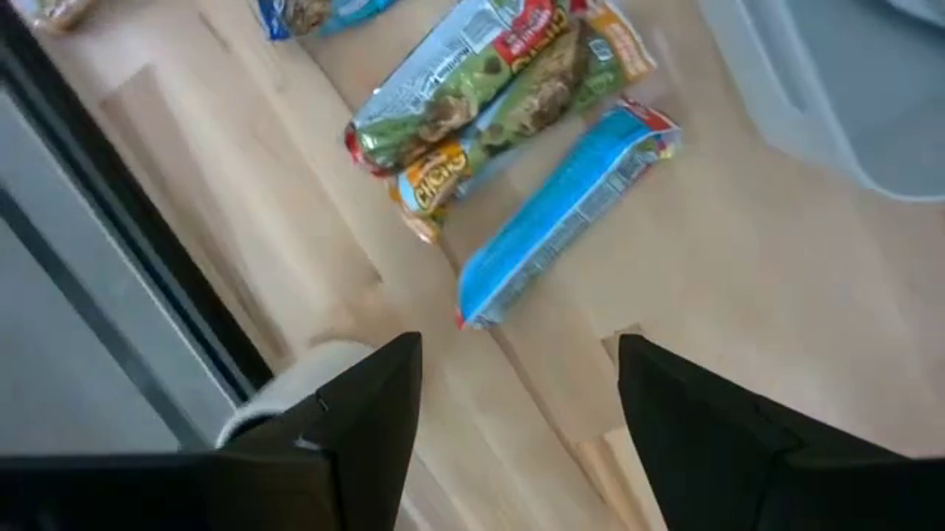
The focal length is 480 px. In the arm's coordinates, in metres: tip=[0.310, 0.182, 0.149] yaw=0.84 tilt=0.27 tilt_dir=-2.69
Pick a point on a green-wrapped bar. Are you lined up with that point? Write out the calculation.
Green-wrapped bar: at (495, 84)
Where the gripper would land: (564, 248)
Gap right in the image ≈ -0.031 m
Gap up in the image ≈ 0.073 m
Image right, in the arm's axes = (cos(yaw), sin(yaw)) = (cos(0.84), sin(0.84)) = (0.667, 0.745)
Image up, in the arm's axes = (-sin(yaw), cos(yaw)) = (-0.745, 0.667)
Move = gap right * image right + gap up * image up = -0.031 * (0.667, 0.745) + 0.073 * (-0.745, 0.667) = (-0.075, 0.026) m
Goal = tip + move = (0.310, 0.182) + (-0.075, 0.026) = (0.235, 0.208) m
Distance to move = sqrt((-0.075)^2 + 0.026^2) = 0.079 m
Lined up (within 0.02 m)? 0.079 >= 0.02, so no
